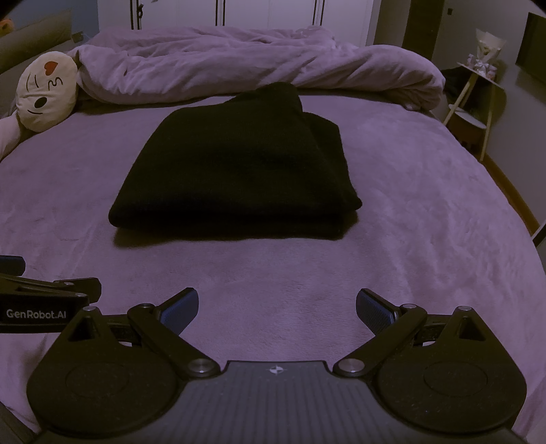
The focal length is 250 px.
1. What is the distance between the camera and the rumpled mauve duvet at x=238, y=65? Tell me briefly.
That's 554 millimeters.
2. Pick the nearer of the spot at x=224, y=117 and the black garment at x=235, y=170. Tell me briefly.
Pretty sure it's the black garment at x=235, y=170.
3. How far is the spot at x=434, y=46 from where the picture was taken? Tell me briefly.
I'd say 1998 millimeters.
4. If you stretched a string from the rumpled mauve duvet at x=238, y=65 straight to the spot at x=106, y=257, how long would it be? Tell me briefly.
Roughly 560 millimeters.
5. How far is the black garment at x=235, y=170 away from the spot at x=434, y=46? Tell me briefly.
I'd say 3365 millimeters.
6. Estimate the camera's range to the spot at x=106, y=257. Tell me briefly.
It's 249 millimeters away.
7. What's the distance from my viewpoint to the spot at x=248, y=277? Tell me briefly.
That's 251 millimeters.
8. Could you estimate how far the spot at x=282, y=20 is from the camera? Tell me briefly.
Close to 1546 millimeters.
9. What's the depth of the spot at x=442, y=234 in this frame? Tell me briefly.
The camera is 299 millimeters from the spot at x=442, y=234.
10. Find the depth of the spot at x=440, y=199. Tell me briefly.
It's roughly 353 millimeters from the lens.
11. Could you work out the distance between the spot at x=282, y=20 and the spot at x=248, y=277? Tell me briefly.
The distance is about 2176 millimeters.
